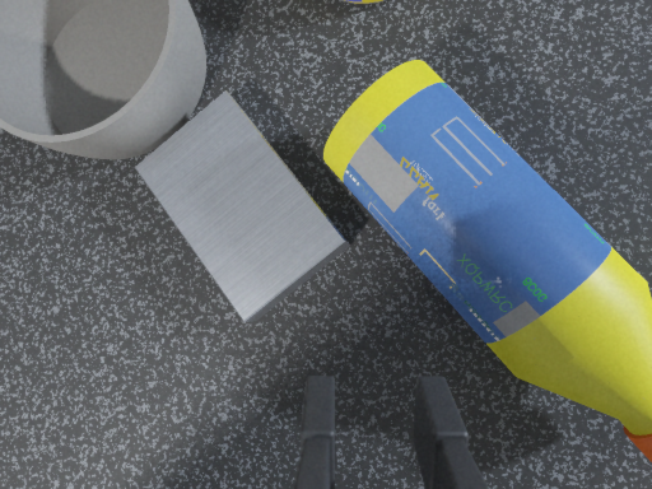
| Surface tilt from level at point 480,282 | 38 deg |
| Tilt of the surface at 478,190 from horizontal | 3 deg |
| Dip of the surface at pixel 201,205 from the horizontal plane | 0 deg |
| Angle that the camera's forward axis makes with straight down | 12 deg |
